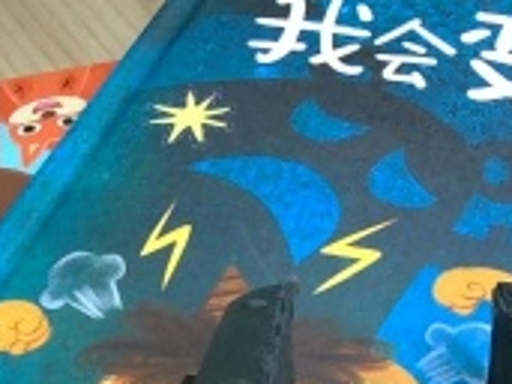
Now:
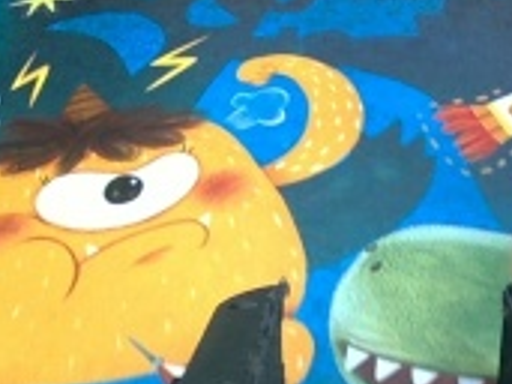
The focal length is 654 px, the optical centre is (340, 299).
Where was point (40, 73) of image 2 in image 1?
[179, 236]
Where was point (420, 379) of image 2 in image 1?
out of view
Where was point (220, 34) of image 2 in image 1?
[411, 220]
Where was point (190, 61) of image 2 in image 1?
[372, 256]
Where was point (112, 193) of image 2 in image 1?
out of view
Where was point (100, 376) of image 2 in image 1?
out of view
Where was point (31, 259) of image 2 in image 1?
out of view
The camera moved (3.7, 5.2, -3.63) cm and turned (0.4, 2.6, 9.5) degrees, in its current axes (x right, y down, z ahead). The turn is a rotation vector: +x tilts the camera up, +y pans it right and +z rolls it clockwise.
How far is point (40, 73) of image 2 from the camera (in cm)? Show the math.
Match in image 1: (179, 236)
Lens distortion: small
Corrected for the turn = (179, 236) rotated by (-0.4, -2.6, -9.5) degrees = (139, 270)
Parallax in y = 270 - 73 = 197 px
Pixels from centre = 270 - 299 = -29 px
Depth = (focal length * move down - pixels from centre * move ahead) / parallax = (654 * 5.2 - (-29) * (-3.63)) / 197 = (3400.8 - 105.27) / 197 = 3295.53 / 197 = 16.7 cm
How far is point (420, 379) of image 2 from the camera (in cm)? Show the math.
Match in image 1: out of view, so can't triangulate
Depth by eye: about 11.4 cm
